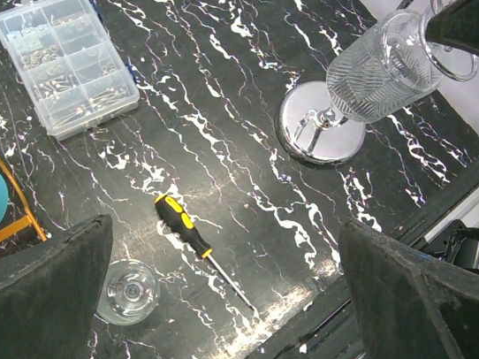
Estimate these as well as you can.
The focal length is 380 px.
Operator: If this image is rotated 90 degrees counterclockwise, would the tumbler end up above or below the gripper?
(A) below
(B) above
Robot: A
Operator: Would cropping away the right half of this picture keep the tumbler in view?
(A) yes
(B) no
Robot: A
